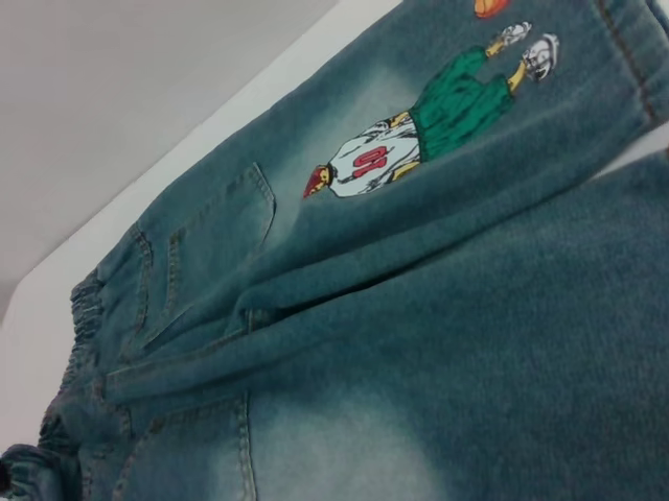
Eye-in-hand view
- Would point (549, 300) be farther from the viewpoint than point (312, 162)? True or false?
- False.
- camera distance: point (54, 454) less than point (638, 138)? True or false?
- False.
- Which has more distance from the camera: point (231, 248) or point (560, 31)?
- Point (231, 248).
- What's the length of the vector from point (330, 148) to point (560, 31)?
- 16 cm.
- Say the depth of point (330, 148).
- 42 cm.
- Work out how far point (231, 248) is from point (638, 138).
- 30 cm.
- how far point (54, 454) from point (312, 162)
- 34 cm.
